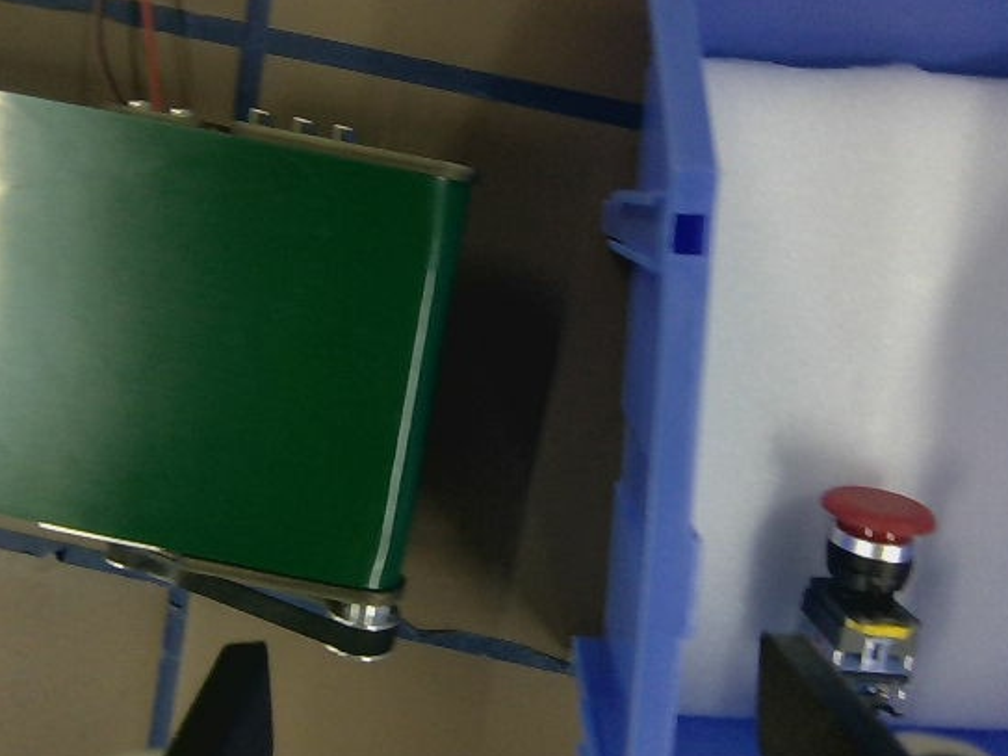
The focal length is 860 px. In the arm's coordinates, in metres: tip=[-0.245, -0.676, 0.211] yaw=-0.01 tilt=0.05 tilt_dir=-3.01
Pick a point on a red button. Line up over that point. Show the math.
Red button: pixel (873, 513)
Spot straight below the gripper: (501, 426)
Offset right in the picture ≈ 0.133 m
Offset up in the picture ≈ -0.022 m
Picture right, in the arm's axes = (cos(yaw), sin(yaw)) = (cos(-0.01), sin(-0.01)) = (1.000, -0.010)
Picture up, in the arm's axes = (-sin(yaw), cos(yaw)) = (0.010, 1.000)
Move = offset right × picture right + offset up × picture up = 0.133 × (1.000, -0.010) + (-0.022) × (0.010, 1.000) = (0.133, -0.023) m
Goal = tip + move = (-0.245, -0.676) + (0.133, -0.023) = (-0.112, -0.699) m
Length of the move = √(0.133² + (-0.023)²) = 0.135 m
Lined up to begin with (within 0.02 m)? 0.135 ≥ 0.02, so no
